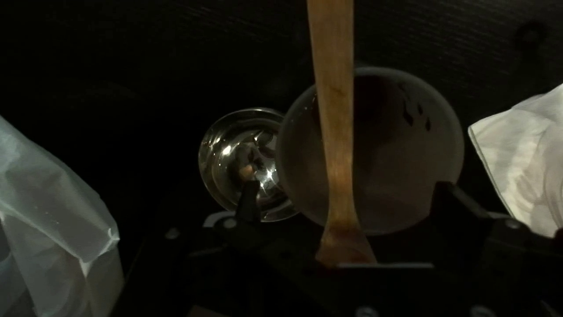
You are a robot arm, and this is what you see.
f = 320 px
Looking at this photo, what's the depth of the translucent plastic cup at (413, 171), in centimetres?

20.6

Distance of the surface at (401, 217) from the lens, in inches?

7.4

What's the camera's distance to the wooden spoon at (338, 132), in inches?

6.3

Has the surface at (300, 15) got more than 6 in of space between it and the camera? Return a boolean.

true

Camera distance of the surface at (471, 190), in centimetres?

35.2

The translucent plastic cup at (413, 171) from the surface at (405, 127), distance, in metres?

0.041

